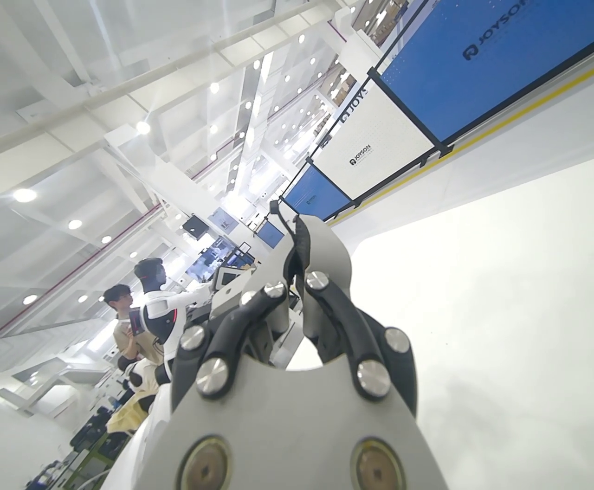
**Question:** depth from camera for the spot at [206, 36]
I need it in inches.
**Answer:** ~210.2 inches.

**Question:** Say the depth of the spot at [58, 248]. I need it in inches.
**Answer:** ~204.5 inches.

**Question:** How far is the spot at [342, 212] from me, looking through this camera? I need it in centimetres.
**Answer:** ~371.9 centimetres.

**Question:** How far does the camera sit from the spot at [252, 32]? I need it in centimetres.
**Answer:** ~605.2 centimetres.

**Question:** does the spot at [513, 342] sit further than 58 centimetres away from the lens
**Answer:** Nope.

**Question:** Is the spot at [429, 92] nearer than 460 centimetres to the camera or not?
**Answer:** Yep.

